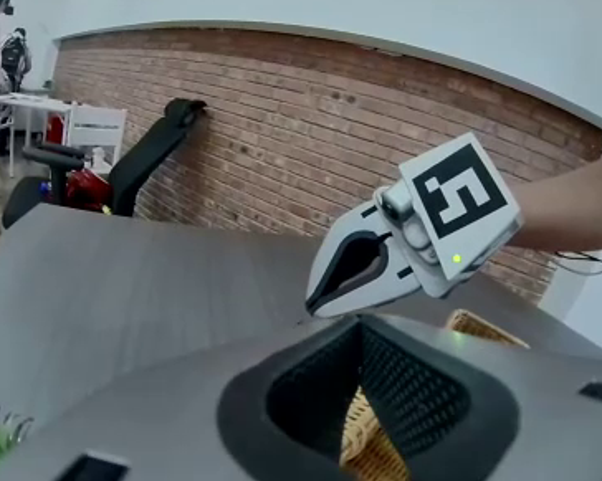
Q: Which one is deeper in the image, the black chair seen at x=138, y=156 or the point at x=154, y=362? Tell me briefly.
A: I think the black chair seen at x=138, y=156.
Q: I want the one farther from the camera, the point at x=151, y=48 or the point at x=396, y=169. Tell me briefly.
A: The point at x=151, y=48 is further.
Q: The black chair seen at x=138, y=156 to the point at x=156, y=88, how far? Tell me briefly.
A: Around 612 millimetres, point to point.
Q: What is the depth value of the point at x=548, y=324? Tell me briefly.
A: 471 millimetres.
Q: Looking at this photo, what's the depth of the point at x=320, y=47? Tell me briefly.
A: Estimated at 892 millimetres.
